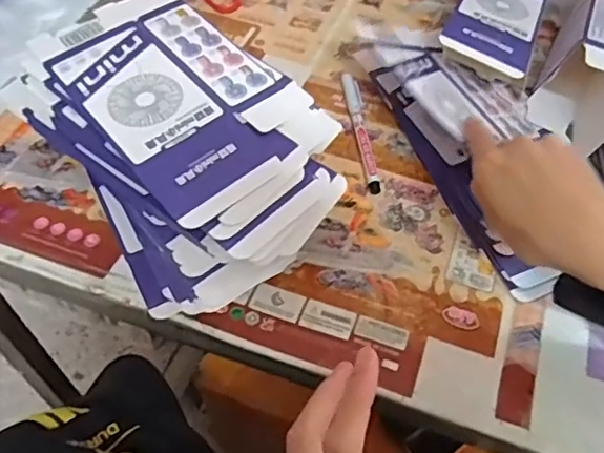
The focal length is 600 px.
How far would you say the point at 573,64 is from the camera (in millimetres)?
488

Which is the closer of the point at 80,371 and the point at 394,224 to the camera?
the point at 394,224

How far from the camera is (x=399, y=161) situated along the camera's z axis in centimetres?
50.6

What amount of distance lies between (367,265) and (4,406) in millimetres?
907

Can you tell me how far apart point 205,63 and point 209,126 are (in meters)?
0.062

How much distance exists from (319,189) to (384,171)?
0.362 ft

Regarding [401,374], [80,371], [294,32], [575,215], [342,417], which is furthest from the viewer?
[80,371]

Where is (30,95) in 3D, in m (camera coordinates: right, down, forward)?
(-0.197, -0.098, 0.452)

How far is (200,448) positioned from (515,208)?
380mm

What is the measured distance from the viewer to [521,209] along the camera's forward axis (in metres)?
0.352

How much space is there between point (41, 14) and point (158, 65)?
0.887 meters

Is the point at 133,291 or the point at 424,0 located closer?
the point at 133,291

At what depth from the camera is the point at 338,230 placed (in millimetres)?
464

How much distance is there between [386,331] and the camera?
41.3 cm

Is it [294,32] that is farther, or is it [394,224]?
[294,32]

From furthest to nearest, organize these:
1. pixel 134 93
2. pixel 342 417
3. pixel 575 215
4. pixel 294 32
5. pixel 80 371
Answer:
1. pixel 80 371
2. pixel 294 32
3. pixel 134 93
4. pixel 575 215
5. pixel 342 417

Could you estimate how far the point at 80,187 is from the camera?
0.486 metres

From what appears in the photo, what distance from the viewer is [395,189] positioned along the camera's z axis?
0.490 meters

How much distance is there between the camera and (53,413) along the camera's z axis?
0.527m

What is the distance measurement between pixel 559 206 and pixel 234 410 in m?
0.704

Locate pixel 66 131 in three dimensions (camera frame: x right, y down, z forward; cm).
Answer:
(-16.8, -7.0, 44.4)

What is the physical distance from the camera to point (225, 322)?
0.416m

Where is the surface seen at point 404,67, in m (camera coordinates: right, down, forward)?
(0.087, -0.132, 0.482)
